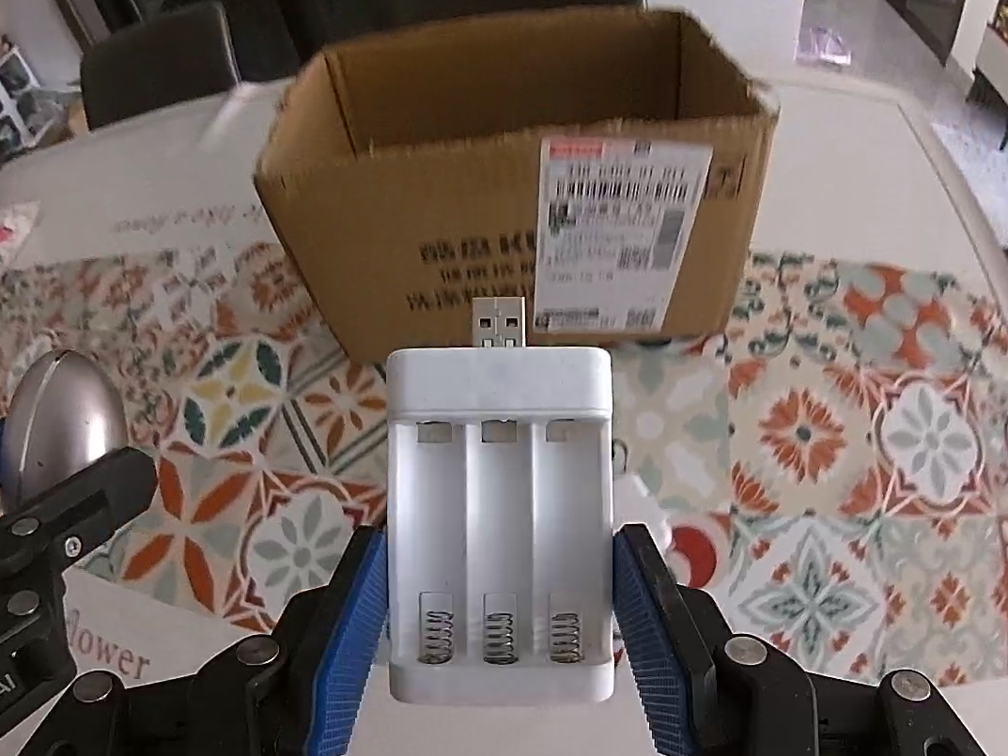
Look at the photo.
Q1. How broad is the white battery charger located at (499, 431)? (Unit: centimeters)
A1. 4.6 centimeters

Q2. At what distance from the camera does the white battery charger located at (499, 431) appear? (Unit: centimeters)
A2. 12.0 centimeters

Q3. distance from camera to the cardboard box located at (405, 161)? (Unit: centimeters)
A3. 22.6 centimeters

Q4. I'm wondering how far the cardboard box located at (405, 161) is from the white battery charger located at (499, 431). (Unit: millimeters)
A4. 155 millimeters

